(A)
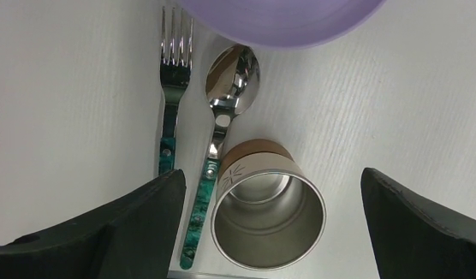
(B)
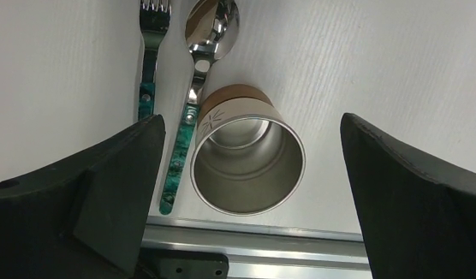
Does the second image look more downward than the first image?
Yes
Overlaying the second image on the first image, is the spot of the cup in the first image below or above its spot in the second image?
Below
